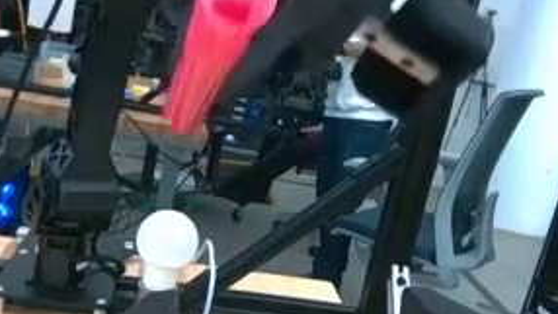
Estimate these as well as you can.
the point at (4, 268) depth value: 27 in
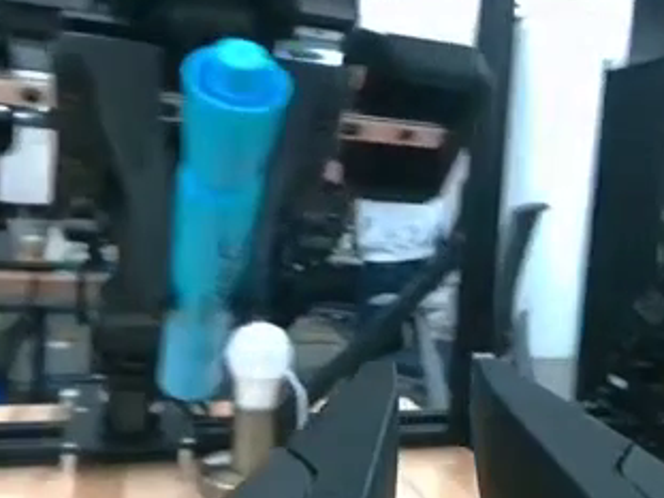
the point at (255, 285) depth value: 7 in
